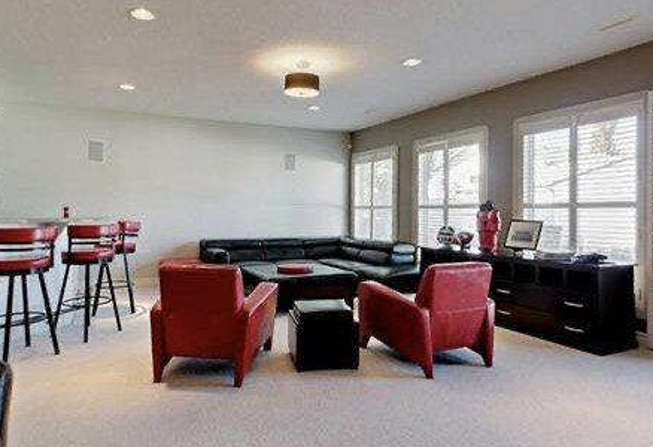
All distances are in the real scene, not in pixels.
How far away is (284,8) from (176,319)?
2332 millimetres

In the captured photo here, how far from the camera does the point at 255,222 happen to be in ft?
23.8

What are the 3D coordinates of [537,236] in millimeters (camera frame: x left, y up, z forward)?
(-2155, -118, 4711)

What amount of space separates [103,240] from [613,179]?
17.9ft

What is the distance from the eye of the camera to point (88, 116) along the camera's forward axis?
5956 mm

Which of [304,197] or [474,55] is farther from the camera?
[304,197]

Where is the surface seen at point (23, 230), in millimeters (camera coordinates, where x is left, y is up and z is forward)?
(2375, -52, 3154)

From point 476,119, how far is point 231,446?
4792 mm

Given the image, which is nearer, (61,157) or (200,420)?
(200,420)

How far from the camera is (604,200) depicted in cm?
438

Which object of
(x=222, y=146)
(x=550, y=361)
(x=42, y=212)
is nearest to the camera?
(x=550, y=361)

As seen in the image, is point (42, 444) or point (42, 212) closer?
point (42, 444)

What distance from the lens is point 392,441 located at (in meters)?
2.32

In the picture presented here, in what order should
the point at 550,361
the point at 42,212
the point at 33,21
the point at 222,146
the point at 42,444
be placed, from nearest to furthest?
the point at 42,444 → the point at 33,21 → the point at 550,361 → the point at 42,212 → the point at 222,146

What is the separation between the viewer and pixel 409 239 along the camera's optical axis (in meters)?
6.80

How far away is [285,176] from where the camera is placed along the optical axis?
747 cm

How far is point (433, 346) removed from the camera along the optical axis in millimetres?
3269

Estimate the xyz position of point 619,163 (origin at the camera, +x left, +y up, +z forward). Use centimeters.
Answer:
(-269, 57, 427)

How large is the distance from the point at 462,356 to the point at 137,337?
2.86 m

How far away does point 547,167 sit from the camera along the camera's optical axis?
4.85 meters

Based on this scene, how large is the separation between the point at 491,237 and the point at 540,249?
493mm

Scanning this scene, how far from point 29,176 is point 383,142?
5.41 metres

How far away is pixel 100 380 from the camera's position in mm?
2905
